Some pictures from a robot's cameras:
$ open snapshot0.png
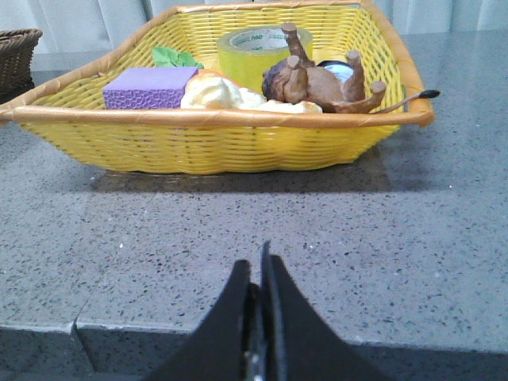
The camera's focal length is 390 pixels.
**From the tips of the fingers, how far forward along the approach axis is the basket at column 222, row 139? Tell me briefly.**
About 15.1 centimetres.

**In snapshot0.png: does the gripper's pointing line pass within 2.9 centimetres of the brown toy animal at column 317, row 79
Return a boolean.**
false

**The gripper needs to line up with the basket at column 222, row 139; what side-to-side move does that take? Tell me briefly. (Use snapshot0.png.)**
Maybe 2.3 centimetres left.

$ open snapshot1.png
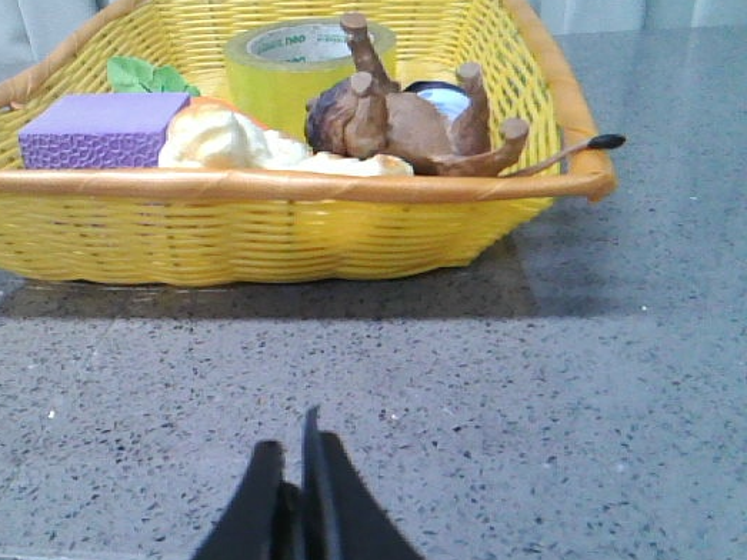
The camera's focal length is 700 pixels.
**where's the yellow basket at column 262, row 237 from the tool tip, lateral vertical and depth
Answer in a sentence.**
The move is 1.3 centimetres left, 0.0 centimetres up and 15.6 centimetres forward.

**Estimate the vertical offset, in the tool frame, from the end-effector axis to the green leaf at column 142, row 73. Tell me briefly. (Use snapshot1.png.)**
Should be 5.0 centimetres up.

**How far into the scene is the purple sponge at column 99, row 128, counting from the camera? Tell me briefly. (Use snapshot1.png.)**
Roughly 28.2 centimetres from the viewpoint.

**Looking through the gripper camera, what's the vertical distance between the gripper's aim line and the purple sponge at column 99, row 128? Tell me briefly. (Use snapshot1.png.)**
Jog 3.6 centimetres up.

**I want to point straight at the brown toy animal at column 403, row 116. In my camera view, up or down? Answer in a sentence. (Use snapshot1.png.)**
Go up to aim at the brown toy animal at column 403, row 116.

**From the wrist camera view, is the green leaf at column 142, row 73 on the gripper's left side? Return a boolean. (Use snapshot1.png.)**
true

